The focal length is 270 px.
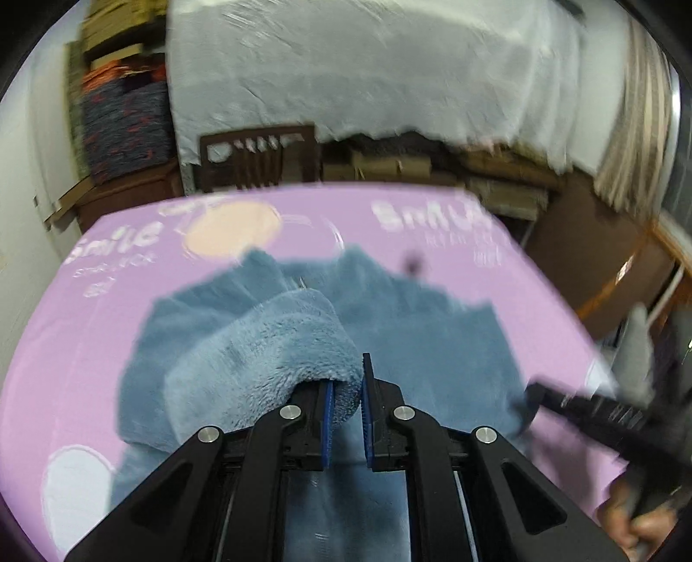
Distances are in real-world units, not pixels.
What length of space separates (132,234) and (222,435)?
1.593 feet

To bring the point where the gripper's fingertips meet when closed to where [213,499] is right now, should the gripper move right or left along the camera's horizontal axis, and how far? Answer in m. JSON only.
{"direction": "left", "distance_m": 0.032}

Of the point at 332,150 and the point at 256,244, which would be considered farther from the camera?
the point at 332,150

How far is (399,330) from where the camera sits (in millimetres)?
255

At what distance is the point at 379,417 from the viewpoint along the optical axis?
0.07 metres

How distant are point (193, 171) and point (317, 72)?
25.24 inches

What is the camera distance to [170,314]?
0.23m

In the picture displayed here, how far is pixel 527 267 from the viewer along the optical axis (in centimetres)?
39.6

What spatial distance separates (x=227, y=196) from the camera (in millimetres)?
445

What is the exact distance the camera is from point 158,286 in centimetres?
28.6

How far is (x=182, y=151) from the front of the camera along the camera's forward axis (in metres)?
0.74

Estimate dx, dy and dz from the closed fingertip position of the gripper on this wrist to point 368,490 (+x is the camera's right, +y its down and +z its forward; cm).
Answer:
(1.5, 10.3, 1.8)

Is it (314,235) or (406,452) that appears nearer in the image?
(406,452)

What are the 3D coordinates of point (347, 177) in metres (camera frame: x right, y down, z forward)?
(0.001, -0.489, 1.046)

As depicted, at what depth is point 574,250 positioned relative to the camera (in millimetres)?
1021

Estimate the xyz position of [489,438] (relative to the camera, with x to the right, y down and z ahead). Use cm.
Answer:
(3.9, 4.0, 5.8)

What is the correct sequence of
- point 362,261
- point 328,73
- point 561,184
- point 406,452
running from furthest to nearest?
point 561,184 > point 328,73 > point 362,261 > point 406,452

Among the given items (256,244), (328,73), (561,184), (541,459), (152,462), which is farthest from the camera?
(561,184)

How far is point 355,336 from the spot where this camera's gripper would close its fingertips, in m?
0.12

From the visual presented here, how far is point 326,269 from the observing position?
292 millimetres

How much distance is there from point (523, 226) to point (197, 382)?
1752 millimetres

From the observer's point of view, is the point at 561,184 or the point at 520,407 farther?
the point at 561,184

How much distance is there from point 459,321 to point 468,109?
103.1 centimetres

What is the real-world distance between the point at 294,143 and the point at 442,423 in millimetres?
930

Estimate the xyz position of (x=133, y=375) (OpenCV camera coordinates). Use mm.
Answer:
(-197, 75, 177)

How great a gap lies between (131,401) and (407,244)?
404 mm

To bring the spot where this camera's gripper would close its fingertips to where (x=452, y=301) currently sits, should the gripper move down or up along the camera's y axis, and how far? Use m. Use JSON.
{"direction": "up", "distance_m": 0.025}
